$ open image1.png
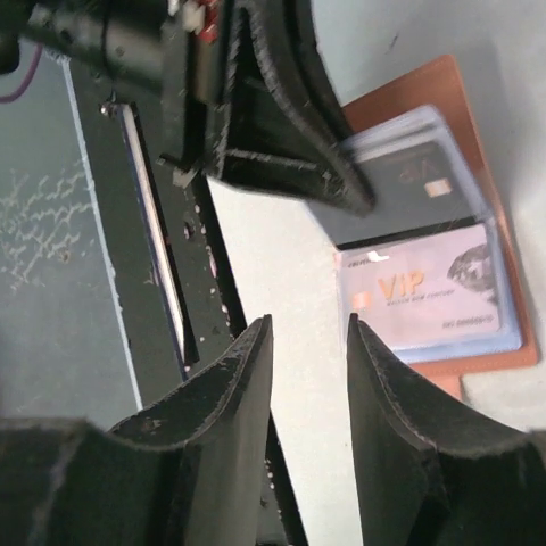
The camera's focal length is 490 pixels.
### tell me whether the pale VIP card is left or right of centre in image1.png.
Right.

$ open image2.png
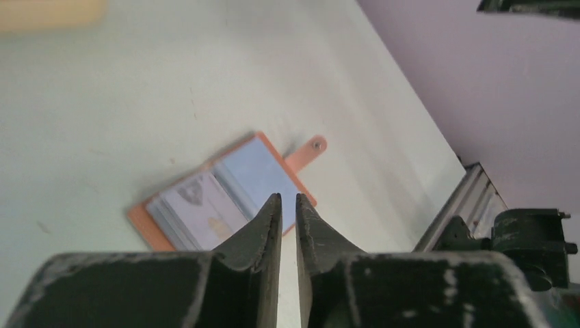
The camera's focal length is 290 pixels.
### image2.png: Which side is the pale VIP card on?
Left.

